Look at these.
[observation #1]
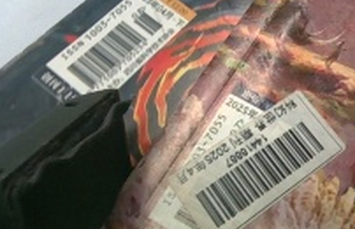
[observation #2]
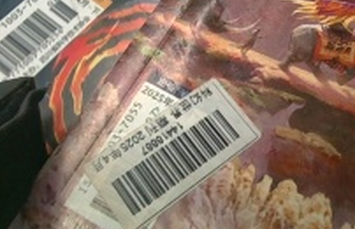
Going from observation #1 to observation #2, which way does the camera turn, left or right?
right

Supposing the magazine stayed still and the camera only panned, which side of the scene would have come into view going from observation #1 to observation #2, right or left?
right

